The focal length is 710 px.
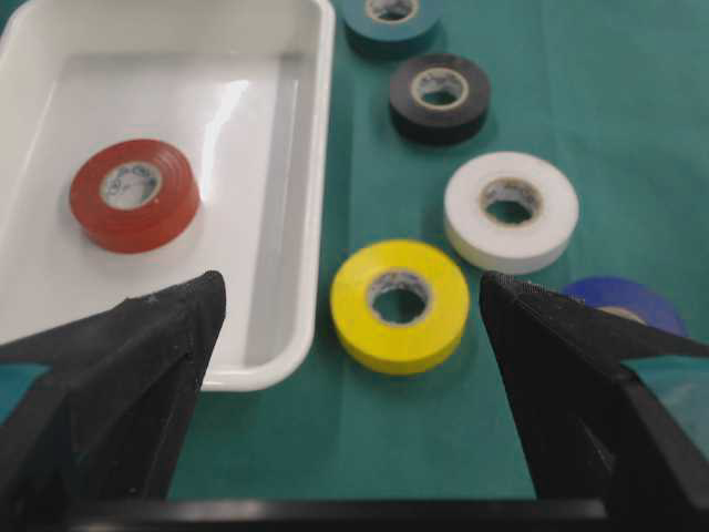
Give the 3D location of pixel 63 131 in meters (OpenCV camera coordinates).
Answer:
(-0.193, -0.088, 0.482)

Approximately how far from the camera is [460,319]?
37.3 centimetres

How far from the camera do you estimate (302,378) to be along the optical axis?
0.38 meters

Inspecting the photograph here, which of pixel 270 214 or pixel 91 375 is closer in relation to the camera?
pixel 91 375

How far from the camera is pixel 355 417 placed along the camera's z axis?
14.45 inches

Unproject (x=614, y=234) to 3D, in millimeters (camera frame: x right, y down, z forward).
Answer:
(160, -15, 418)

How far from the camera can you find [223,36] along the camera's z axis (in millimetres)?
505

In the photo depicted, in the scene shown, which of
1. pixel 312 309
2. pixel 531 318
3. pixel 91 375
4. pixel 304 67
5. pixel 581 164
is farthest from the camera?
pixel 304 67

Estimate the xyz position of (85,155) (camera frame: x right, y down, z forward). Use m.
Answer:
(-0.173, -0.069, 0.469)

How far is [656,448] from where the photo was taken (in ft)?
0.29

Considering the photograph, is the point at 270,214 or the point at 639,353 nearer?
the point at 639,353

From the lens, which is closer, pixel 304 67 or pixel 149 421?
pixel 149 421

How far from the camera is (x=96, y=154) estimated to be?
17.26 inches

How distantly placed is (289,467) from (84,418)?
27.4 cm

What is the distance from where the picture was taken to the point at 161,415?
134 millimetres

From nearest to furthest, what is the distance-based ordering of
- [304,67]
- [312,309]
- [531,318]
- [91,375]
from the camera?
[91,375] < [531,318] < [312,309] < [304,67]

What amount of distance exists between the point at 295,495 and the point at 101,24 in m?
0.36

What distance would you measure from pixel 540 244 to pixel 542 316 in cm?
27.9

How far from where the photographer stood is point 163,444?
12.9 cm

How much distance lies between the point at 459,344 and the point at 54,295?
0.23 m

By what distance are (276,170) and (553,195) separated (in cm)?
17.3

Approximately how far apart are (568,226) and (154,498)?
0.32m

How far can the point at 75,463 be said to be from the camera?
3.62 inches
